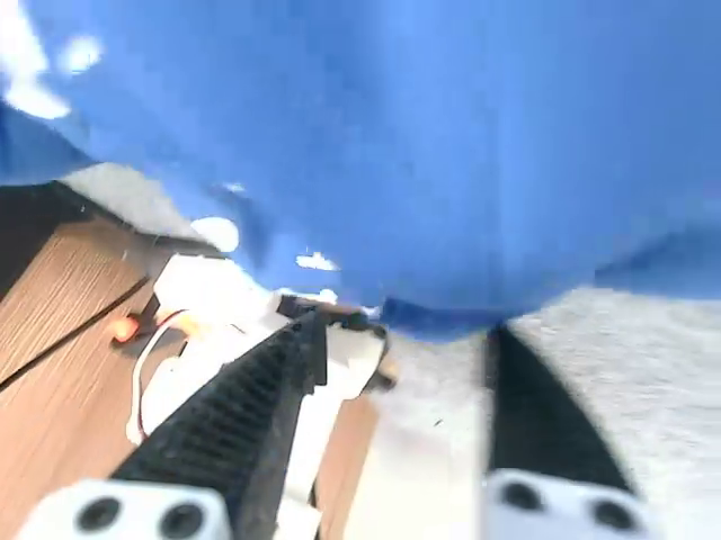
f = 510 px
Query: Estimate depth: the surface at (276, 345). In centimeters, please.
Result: The surface at (276, 345) sits about 11.8 centimeters away.
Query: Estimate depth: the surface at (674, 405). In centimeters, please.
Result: The surface at (674, 405) sits about 17.9 centimeters away.
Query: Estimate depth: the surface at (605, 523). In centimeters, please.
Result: The surface at (605, 523) sits about 7.2 centimeters away.
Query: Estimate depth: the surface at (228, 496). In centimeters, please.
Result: The surface at (228, 496) sits about 8.1 centimeters away.
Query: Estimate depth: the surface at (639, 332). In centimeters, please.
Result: The surface at (639, 332) sits about 15.0 centimeters away.
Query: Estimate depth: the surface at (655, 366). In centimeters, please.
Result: The surface at (655, 366) sits about 16.2 centimeters away.
